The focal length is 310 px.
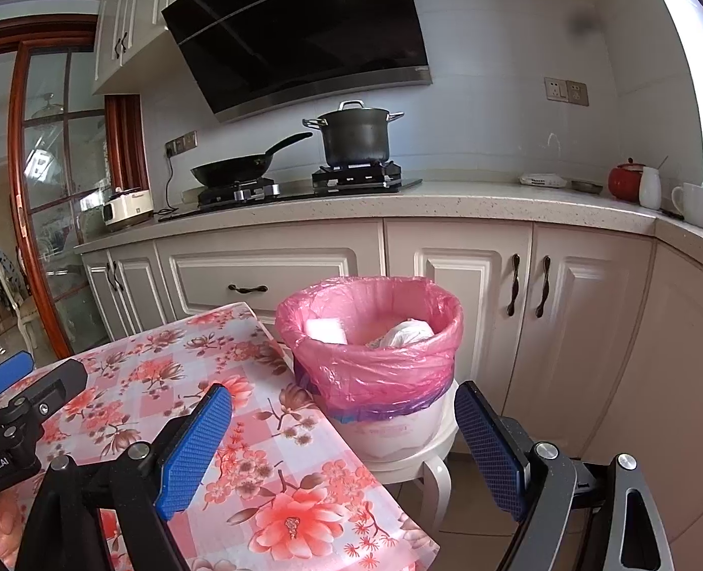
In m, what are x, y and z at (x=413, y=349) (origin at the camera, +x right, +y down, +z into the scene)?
(0.066, 0.067, 0.321)

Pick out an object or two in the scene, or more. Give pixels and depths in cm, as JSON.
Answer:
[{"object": "pink bag", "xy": [367, 371], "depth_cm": 32.8}, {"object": "crumpled white wad", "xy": [408, 333], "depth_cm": 36.6}, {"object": "small white stool", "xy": [423, 459], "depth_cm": 43.1}, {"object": "bin", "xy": [393, 426], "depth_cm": 36.7}]

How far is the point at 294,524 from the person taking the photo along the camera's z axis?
7.94 inches

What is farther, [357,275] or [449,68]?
[449,68]

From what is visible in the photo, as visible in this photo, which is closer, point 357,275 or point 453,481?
point 357,275

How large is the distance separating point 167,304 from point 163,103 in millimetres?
1212

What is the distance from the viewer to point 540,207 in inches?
18.17

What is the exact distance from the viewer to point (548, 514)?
45mm

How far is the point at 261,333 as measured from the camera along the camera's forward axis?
52.6 cm

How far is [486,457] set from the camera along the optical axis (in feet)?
0.264

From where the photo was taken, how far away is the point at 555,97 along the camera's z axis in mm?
771

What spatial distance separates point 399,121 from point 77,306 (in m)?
1.848

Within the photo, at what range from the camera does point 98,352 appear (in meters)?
0.495

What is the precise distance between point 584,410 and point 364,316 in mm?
625

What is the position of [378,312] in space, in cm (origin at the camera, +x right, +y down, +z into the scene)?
(4.7, 4.7, 54.5)

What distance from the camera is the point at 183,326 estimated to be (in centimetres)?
58.3

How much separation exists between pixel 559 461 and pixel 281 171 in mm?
1340

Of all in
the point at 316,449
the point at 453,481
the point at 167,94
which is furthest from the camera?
the point at 167,94
